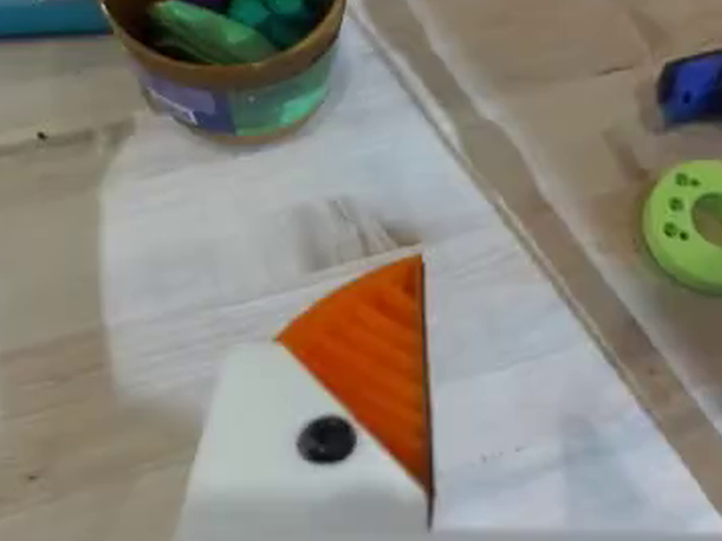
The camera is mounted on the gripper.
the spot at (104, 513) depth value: 42.0 cm
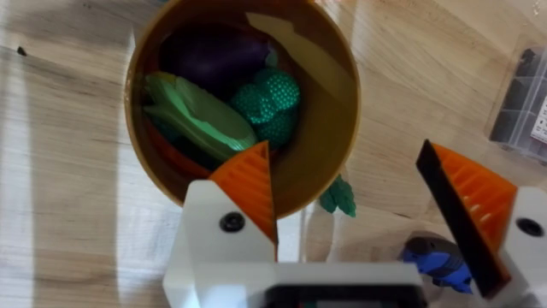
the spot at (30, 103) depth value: 26.0 cm
